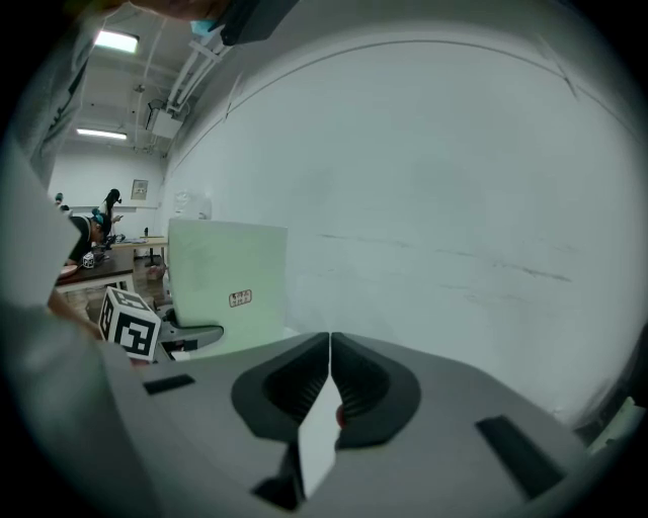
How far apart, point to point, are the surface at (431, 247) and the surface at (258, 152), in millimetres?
981

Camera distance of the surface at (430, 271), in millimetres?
430

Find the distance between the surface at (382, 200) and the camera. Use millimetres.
481

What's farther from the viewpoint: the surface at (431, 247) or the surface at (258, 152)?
surface at (258, 152)

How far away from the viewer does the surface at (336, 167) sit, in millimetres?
543

